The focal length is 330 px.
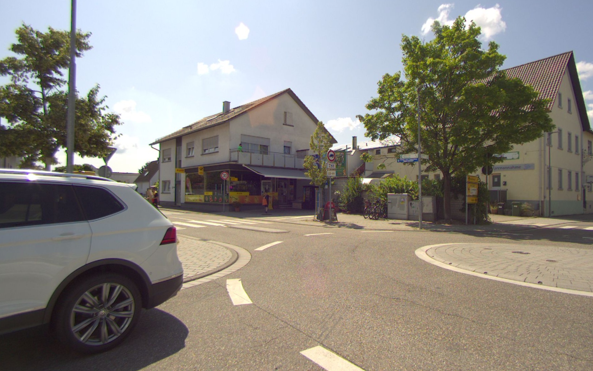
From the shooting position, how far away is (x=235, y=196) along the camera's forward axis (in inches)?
1040

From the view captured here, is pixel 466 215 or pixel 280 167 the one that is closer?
pixel 466 215

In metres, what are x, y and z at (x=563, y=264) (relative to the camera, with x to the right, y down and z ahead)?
(5.20, 1.47, 6.45)

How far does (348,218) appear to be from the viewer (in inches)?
735

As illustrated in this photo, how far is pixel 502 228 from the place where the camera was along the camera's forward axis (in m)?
15.1

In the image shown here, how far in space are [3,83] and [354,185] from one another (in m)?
20.1

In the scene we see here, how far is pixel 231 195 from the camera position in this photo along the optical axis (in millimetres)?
26174

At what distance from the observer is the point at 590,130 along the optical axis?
3355cm

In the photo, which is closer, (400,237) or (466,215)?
(400,237)

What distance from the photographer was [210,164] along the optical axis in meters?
27.9

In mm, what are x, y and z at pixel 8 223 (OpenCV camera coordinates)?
(-2502, 319, 2916)

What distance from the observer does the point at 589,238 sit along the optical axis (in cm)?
1131

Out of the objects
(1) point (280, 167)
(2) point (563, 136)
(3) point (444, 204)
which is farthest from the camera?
(2) point (563, 136)

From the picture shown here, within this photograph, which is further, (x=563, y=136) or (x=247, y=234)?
(x=563, y=136)

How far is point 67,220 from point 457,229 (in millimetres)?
14580

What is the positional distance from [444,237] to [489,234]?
99.2 inches

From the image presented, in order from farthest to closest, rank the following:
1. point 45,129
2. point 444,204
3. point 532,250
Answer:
1. point 444,204
2. point 532,250
3. point 45,129

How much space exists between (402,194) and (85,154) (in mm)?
16656

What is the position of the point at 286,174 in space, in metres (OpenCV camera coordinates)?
(-0.75, -0.79, 25.16)

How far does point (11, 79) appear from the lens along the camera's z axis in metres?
7.40

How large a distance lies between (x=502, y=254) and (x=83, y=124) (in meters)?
9.34

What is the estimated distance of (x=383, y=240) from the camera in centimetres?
1016

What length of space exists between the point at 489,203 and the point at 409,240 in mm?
21724
